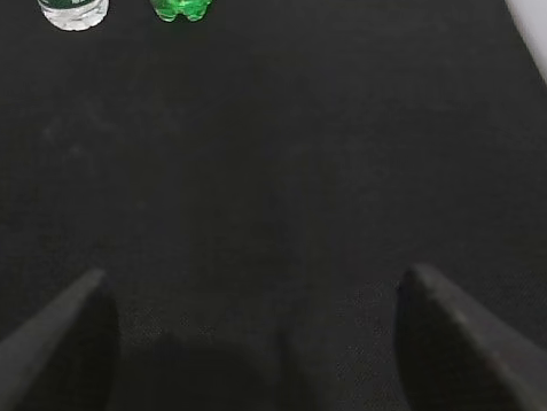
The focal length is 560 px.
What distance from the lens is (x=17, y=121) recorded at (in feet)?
1.390

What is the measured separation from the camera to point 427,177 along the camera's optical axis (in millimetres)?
389

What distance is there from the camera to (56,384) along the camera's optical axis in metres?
0.084

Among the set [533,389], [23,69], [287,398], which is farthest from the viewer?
[23,69]

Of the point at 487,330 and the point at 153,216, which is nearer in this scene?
the point at 487,330

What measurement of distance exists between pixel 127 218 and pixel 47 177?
0.233ft

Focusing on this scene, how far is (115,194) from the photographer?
384 mm

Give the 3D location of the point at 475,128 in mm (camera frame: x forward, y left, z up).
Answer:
(415, -148, 57)

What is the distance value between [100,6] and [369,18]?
23.3cm

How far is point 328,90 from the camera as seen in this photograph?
1.444ft

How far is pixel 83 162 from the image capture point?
1.313 feet

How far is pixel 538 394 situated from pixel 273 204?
308mm

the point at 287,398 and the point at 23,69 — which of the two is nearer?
the point at 287,398

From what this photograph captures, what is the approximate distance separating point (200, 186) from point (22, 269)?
0.124 meters

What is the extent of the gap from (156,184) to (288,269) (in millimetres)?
113

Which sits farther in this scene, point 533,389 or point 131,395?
point 131,395

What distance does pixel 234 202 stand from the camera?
0.379m

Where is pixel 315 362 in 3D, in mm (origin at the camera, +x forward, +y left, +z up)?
(317, -24, -87)

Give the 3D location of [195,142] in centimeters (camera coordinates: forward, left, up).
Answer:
(41.0, 5.7, 4.6)

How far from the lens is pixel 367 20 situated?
49.0cm

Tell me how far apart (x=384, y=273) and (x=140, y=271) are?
151 mm

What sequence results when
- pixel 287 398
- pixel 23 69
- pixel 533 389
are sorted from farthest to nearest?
pixel 23 69, pixel 287 398, pixel 533 389

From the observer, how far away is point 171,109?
430 mm
